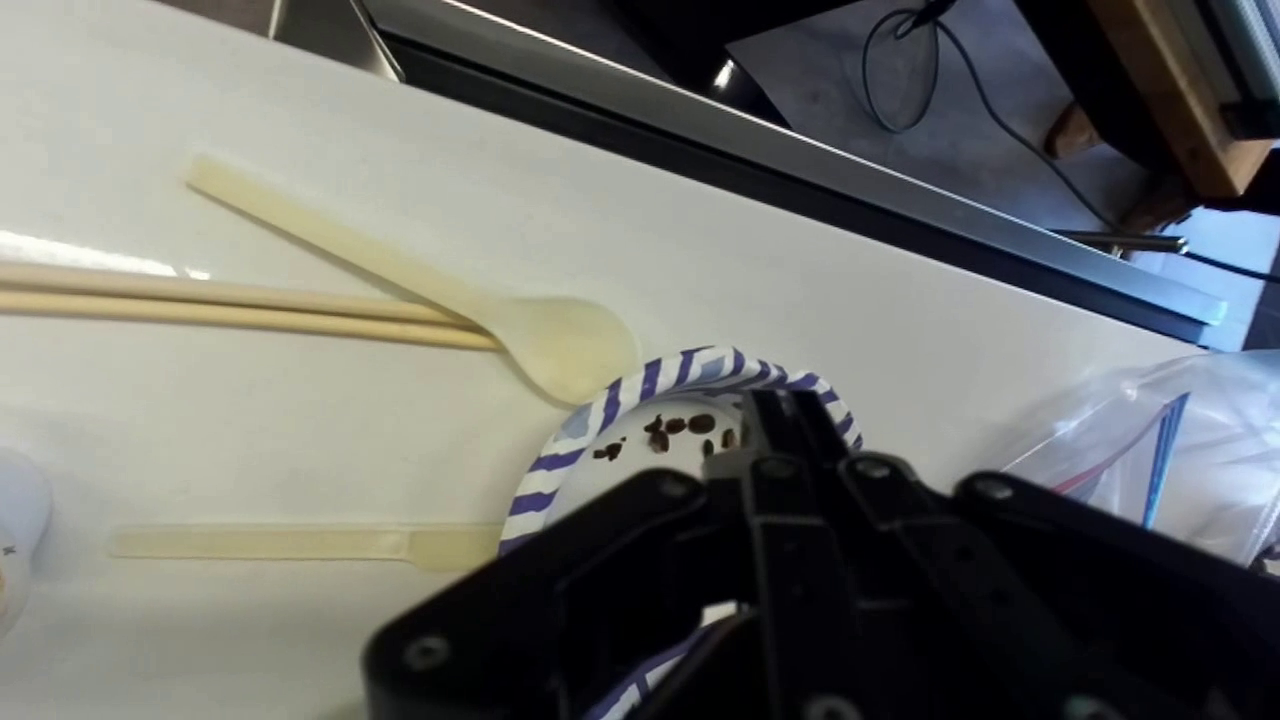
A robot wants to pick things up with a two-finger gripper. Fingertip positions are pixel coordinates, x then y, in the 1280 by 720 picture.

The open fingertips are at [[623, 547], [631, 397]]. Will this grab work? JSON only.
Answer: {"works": false, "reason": "finger_hits_object"}

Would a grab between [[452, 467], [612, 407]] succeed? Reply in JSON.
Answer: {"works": false, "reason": "finger_hits_object"}

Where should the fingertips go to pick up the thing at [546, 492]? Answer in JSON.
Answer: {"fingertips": [[599, 298], [643, 423]]}

